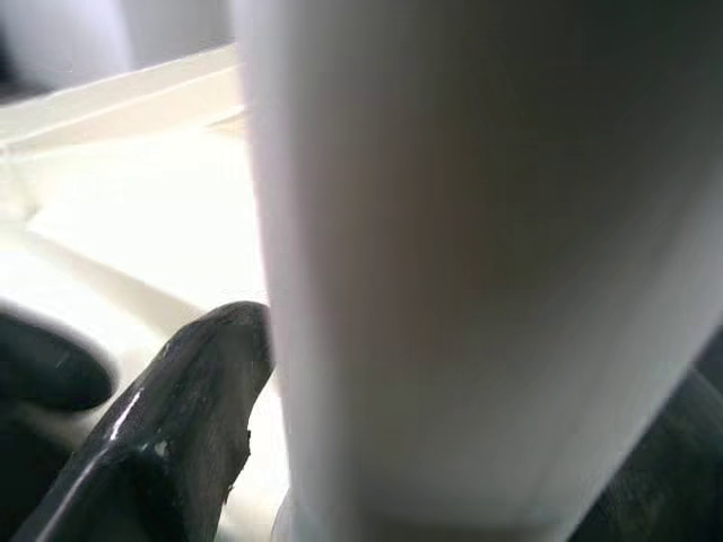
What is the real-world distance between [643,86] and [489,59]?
0.015 m

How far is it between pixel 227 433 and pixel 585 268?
5.7 centimetres

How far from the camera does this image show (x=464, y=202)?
4.8cm

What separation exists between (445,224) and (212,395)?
0.138 ft

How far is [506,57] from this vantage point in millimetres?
44

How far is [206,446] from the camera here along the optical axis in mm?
64

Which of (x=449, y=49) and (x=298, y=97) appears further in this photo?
(x=298, y=97)

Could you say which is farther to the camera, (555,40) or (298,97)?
(298,97)

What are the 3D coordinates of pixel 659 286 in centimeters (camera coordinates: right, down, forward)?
(3.8, 0.3, 5.8)

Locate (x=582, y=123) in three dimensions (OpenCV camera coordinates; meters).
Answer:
(0.022, -0.014, 0.046)

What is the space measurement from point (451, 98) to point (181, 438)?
53mm

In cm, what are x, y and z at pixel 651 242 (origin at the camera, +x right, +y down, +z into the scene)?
(3.5, -0.3, 5.5)

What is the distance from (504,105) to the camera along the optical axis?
0.044 metres

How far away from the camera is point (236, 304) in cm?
8.4

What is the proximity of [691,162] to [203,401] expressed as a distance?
6.6 centimetres

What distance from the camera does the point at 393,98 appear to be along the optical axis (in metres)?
0.050

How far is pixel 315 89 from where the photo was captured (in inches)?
2.82

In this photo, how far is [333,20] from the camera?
63 millimetres

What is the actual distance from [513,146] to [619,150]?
1.3cm

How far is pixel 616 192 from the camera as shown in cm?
5.1

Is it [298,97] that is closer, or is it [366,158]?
[366,158]
